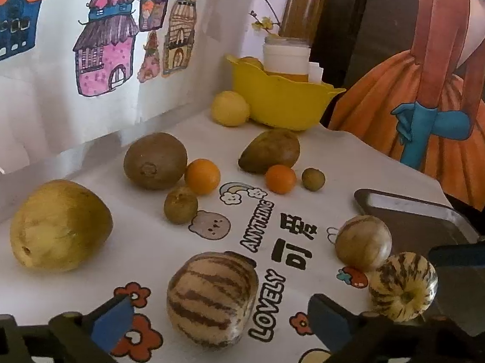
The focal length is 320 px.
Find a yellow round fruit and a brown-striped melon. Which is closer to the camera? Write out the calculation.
Yellow round fruit: pixel (230, 108), depth ~ 46.5 cm
Brown-striped melon: pixel (212, 301), depth ~ 14.2 cm
Comparison: 14.2 < 46.5
Answer: brown-striped melon
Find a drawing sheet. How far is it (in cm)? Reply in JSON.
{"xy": [90, 33], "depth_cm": 20.8}
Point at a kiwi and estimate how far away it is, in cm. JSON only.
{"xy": [155, 160], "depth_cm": 26.1}
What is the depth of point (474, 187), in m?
0.750
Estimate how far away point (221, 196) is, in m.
0.305
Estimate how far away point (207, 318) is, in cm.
14.0
